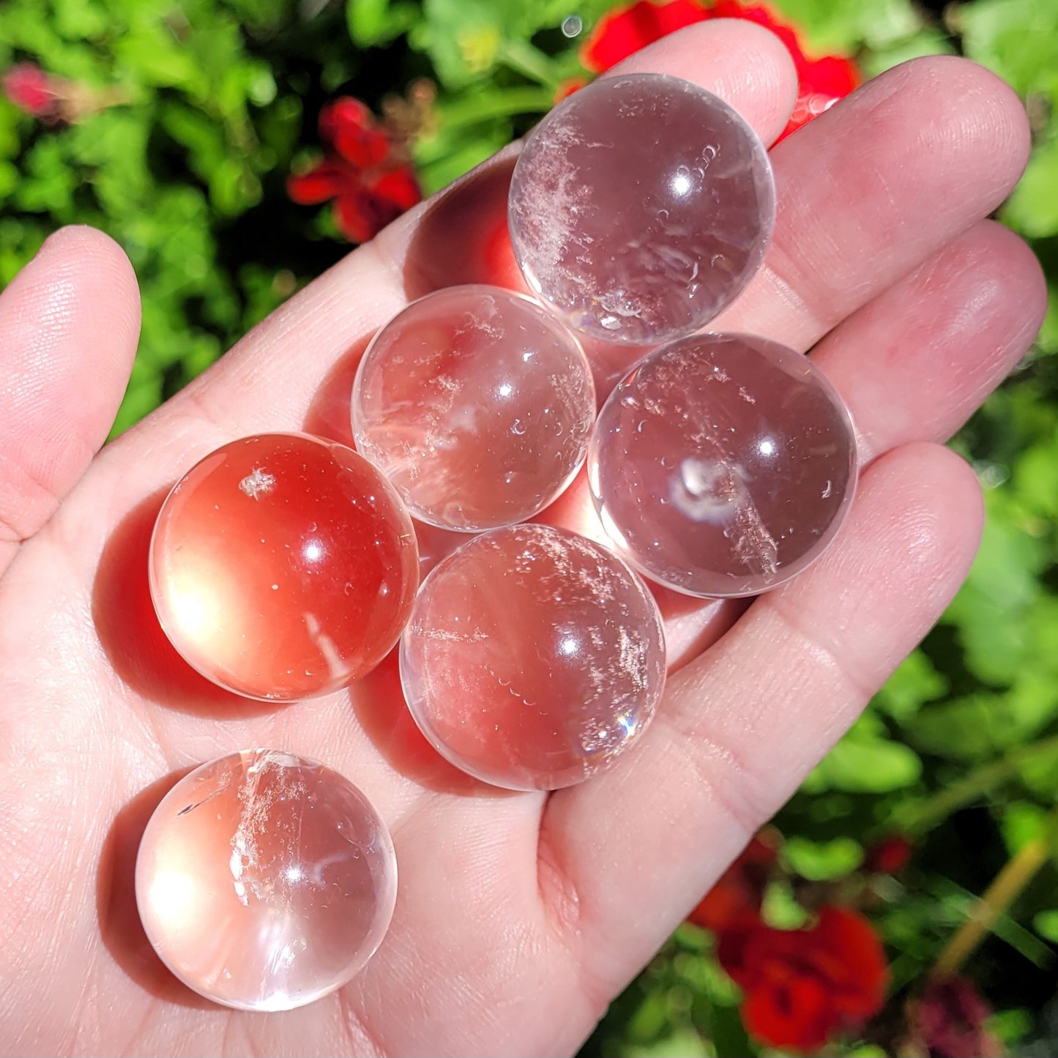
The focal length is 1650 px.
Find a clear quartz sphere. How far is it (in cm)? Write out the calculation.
Pixel: (641, 207)
Edges: (567, 322), (713, 95)
Size in the image = √((713 − 567)² + (322 − 95)²) = 270 px
True size ≈ 3.1 cm
Depth = focal length × true size / size in the image = 1650 × 3.1 / 270 = 18.9 cm
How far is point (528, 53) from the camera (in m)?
0.227
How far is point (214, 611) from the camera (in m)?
0.185
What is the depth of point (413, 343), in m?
0.194
